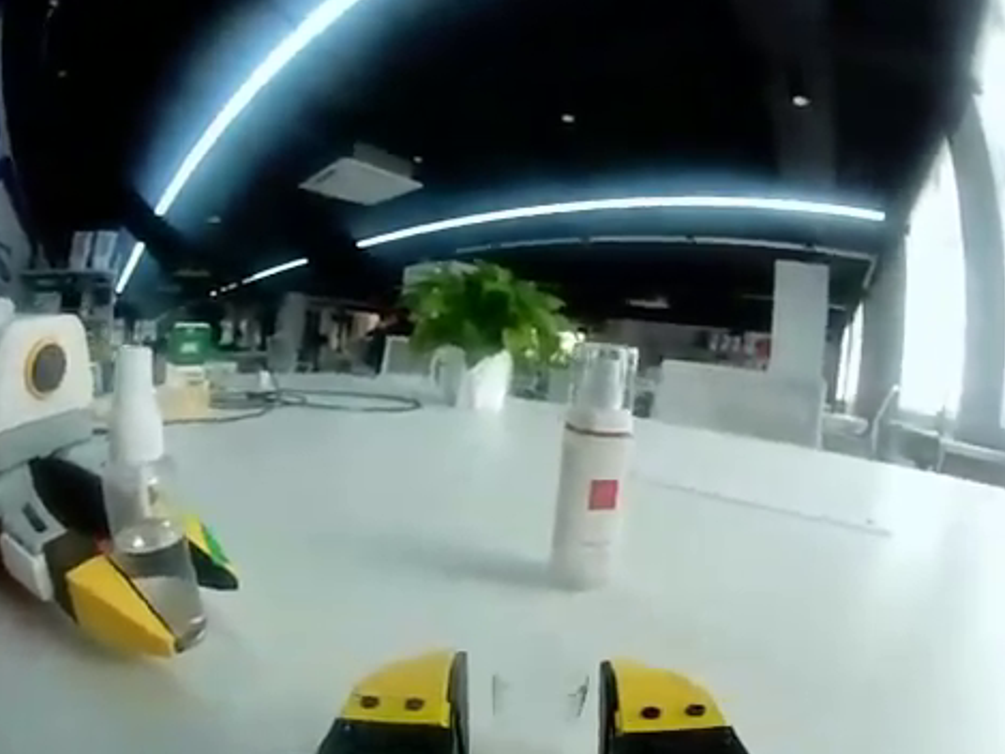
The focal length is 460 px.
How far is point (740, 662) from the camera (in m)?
0.166
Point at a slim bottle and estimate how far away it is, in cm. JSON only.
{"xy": [598, 427], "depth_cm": 21.1}
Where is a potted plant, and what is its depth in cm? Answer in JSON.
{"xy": [485, 320], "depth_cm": 84.0}
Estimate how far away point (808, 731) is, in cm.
11.7
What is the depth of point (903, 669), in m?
0.142
